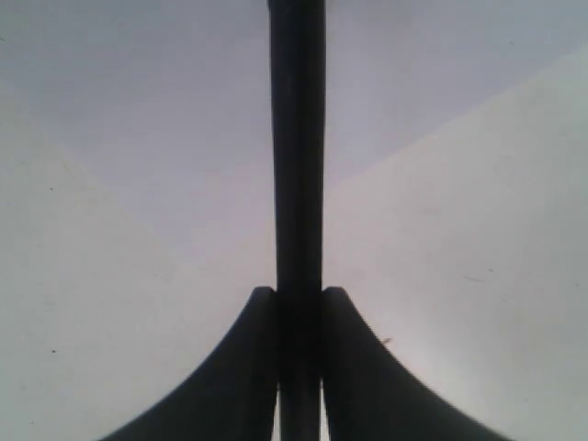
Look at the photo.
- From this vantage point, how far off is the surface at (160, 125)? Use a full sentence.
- The distance between the lens and the surface at (160, 125) is 16.1 cm.
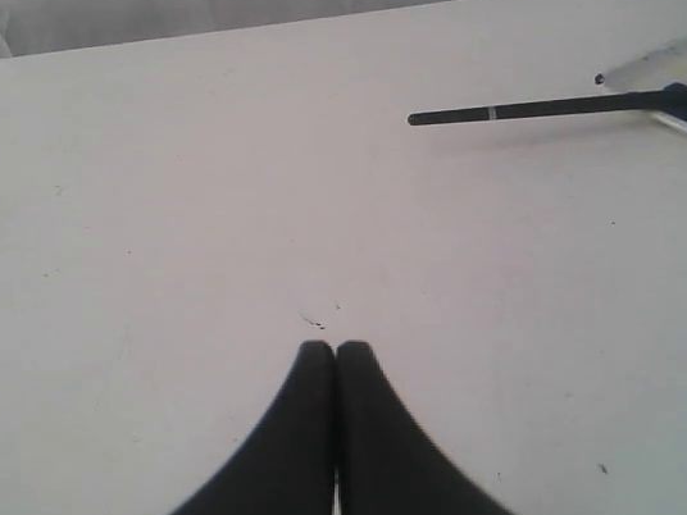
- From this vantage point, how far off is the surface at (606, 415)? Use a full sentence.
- The distance between the lens and the surface at (606, 415) is 27.9 cm.
